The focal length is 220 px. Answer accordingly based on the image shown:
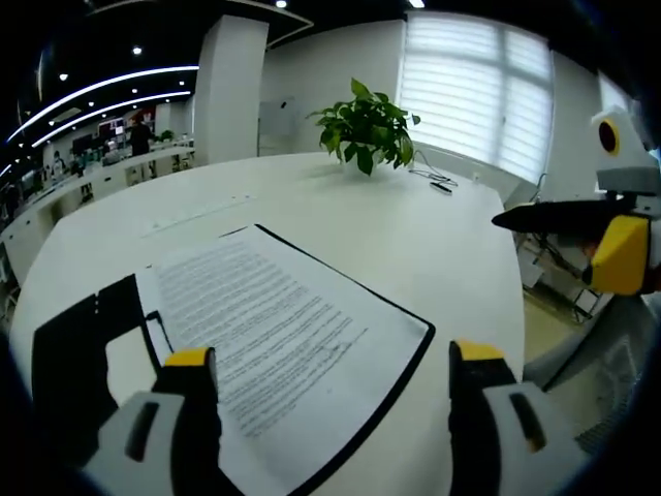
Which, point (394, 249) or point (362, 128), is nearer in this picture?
point (394, 249)

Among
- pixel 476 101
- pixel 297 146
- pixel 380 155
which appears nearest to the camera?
pixel 380 155

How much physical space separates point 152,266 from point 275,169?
63.7cm

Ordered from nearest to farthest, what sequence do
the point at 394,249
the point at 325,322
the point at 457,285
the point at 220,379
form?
the point at 220,379 → the point at 325,322 → the point at 457,285 → the point at 394,249

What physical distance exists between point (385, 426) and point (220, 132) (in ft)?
9.49

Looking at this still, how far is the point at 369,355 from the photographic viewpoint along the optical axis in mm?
160

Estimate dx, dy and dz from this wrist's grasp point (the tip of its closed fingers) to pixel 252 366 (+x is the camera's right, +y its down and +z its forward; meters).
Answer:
(-0.065, 0.033, 0.025)

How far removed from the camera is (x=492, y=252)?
369 millimetres

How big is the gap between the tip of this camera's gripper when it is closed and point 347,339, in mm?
62

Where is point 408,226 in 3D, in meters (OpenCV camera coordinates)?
(0.154, -0.042, 0.423)

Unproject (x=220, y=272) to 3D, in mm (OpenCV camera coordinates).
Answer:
(-131, 29, 229)

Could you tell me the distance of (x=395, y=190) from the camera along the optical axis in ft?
2.18

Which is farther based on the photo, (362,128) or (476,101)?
(476,101)

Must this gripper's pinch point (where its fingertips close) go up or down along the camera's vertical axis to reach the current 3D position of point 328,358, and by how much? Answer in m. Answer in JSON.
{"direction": "down", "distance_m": 0.029}

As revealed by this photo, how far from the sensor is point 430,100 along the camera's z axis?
69.05 inches

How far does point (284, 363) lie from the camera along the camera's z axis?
0.15 metres

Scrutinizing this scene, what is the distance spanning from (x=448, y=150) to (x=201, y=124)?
288.8 cm

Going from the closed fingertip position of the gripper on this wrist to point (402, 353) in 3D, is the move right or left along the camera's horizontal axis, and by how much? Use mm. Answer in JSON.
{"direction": "right", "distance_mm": 56}

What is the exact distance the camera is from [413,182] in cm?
84.4

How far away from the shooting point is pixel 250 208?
1.401ft

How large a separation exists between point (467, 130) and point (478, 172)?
44.3cm

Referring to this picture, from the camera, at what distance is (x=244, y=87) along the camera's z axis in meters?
2.03

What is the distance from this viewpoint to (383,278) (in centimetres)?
27.0

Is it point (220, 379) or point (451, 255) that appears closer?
point (220, 379)

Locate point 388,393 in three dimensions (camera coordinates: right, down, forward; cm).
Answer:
(4.5, 11.6, 14.1)

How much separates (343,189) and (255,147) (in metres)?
2.64

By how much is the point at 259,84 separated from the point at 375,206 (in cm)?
285.5
